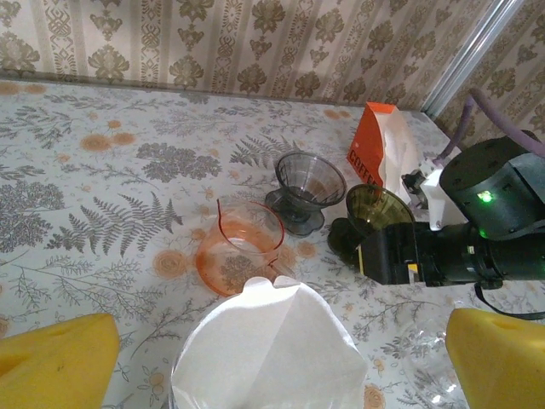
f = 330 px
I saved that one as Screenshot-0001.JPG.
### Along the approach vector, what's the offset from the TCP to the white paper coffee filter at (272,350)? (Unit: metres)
0.088 m

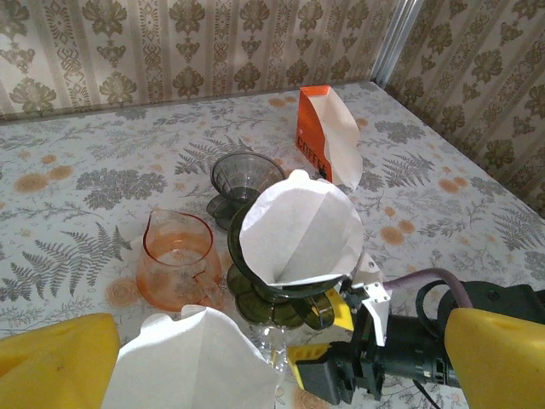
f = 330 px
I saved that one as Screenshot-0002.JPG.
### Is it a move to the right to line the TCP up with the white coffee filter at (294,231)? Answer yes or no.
yes

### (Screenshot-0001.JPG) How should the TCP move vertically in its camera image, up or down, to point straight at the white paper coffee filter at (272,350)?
down

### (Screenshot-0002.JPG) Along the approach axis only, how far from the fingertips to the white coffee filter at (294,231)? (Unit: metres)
0.191 m

